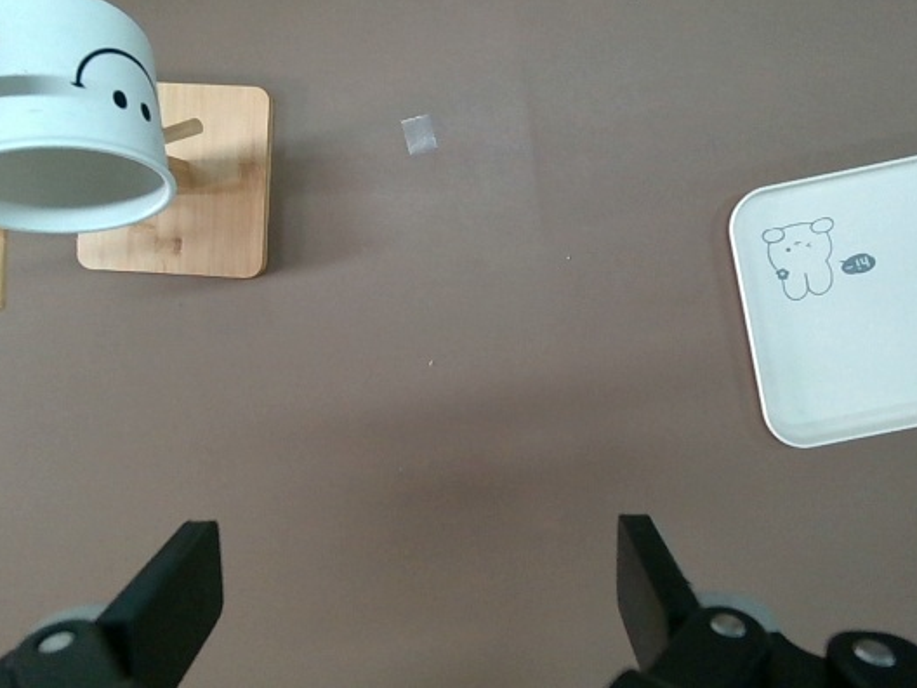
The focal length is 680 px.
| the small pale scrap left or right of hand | left |
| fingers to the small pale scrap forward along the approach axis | 41 cm |
